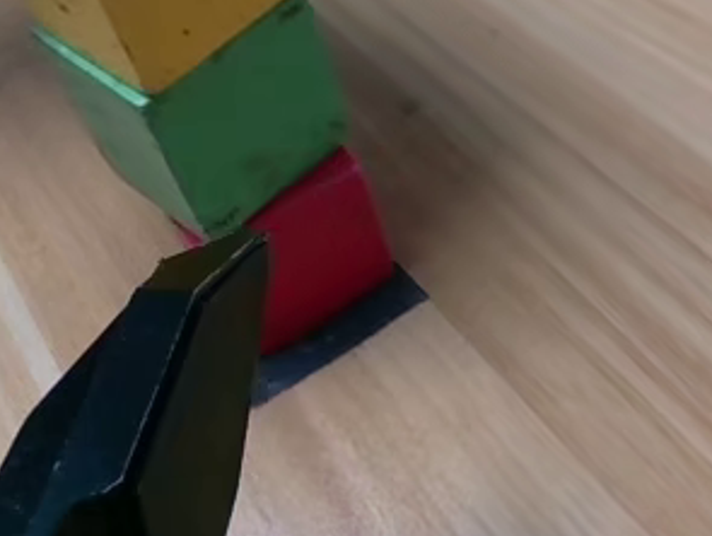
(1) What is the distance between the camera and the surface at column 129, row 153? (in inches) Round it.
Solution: The camera is 8 inches from the surface at column 129, row 153.
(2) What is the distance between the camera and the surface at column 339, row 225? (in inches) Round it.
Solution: The camera is 8 inches from the surface at column 339, row 225.
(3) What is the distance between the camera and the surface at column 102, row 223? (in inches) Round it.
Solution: The camera is 10 inches from the surface at column 102, row 223.
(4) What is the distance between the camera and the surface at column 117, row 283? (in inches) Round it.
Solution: The camera is 10 inches from the surface at column 117, row 283.
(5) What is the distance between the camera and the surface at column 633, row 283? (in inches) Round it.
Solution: The camera is 8 inches from the surface at column 633, row 283.
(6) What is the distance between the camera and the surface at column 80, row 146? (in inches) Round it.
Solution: The camera is 11 inches from the surface at column 80, row 146.
